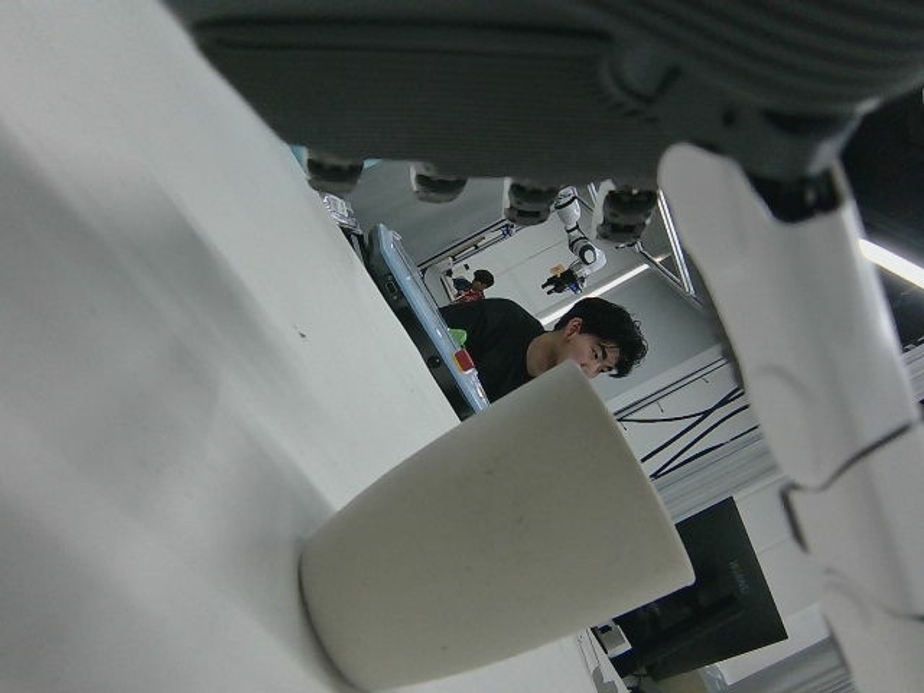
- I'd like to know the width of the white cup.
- From the image, the width of the white cup is estimated at 67mm.
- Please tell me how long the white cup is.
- Tip to tip, the white cup measures about 106mm.
